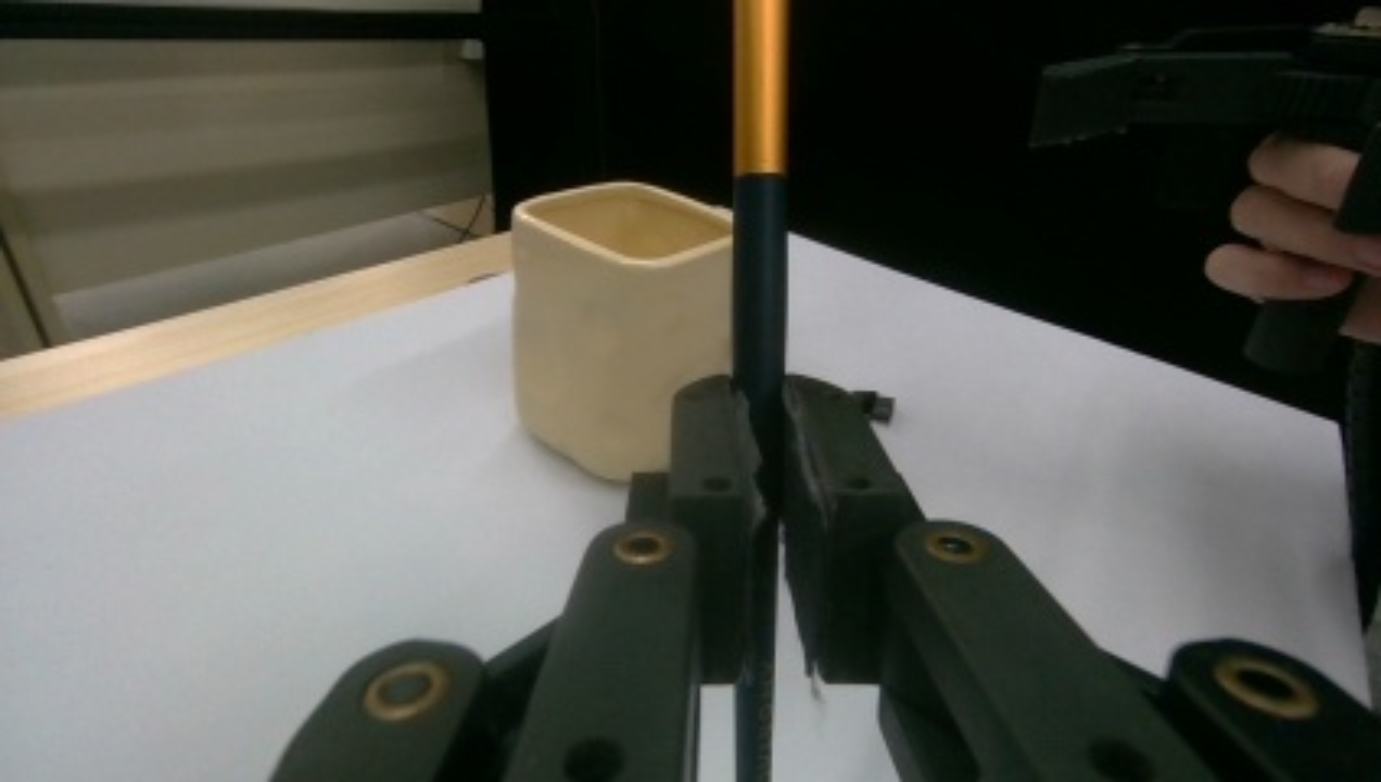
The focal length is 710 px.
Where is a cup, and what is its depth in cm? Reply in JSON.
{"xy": [610, 327], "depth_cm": 27.3}
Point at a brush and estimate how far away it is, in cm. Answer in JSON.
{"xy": [757, 99], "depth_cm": 8.4}
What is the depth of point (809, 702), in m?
0.238
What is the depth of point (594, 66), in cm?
120.1
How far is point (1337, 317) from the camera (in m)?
0.243
